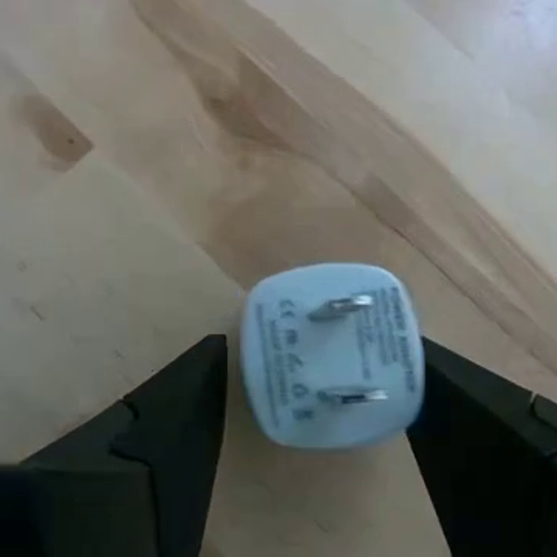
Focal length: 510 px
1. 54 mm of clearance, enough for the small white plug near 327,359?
Yes
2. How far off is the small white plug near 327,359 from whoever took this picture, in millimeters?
85 mm
